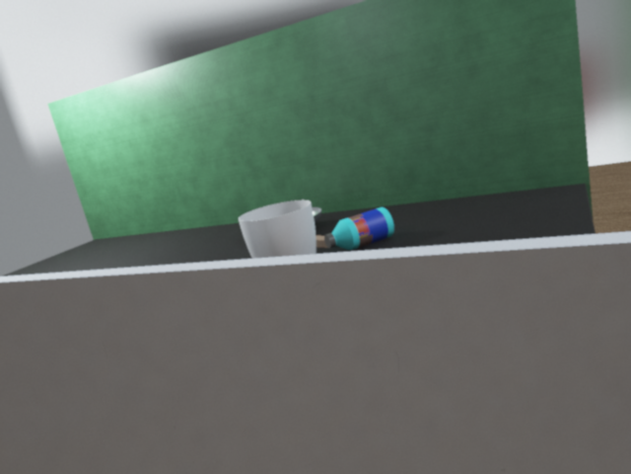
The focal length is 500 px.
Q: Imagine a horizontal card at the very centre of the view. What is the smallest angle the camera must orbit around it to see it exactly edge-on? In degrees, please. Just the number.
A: 14
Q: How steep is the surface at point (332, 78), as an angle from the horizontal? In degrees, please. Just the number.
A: 90
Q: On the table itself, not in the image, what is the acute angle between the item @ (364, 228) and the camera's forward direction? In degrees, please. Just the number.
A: 69
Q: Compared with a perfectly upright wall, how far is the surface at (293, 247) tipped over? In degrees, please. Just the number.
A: 8
